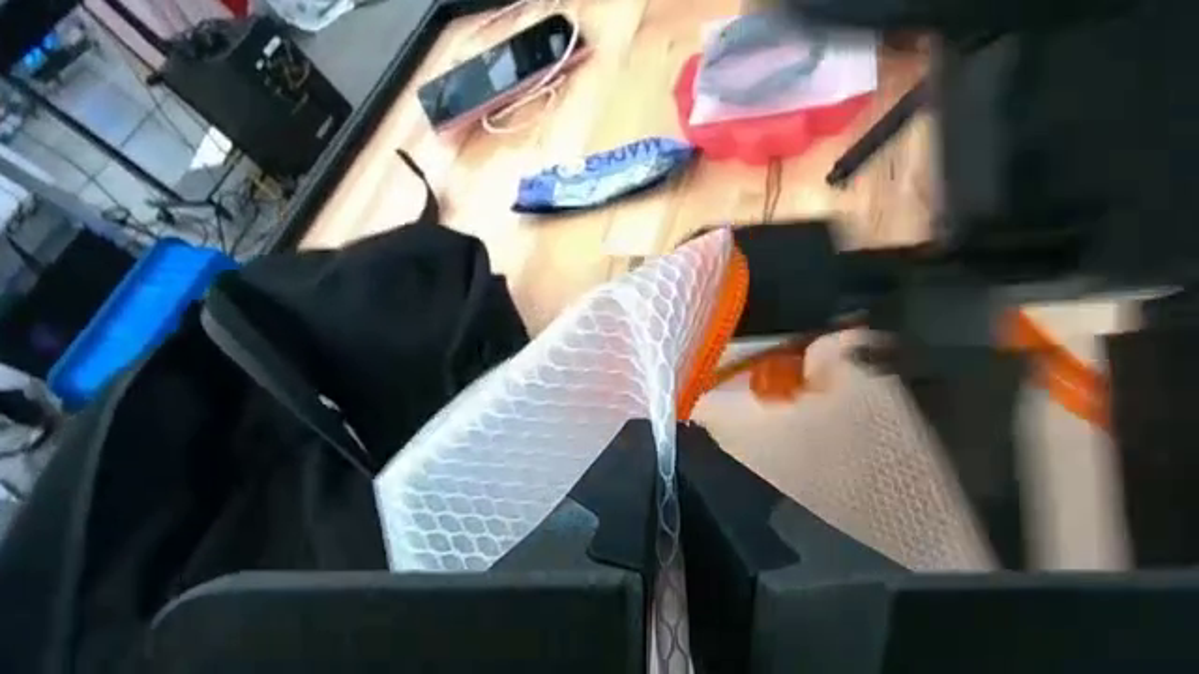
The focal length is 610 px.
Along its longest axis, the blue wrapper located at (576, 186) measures 12.9cm.
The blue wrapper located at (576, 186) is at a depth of 41.3cm.
